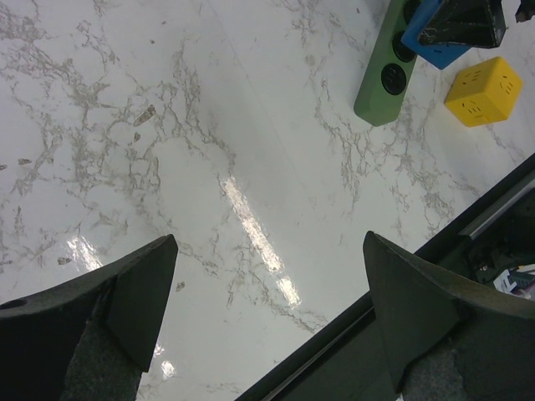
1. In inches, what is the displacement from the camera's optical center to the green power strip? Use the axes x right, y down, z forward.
(5.0, -4.9, 14.8)
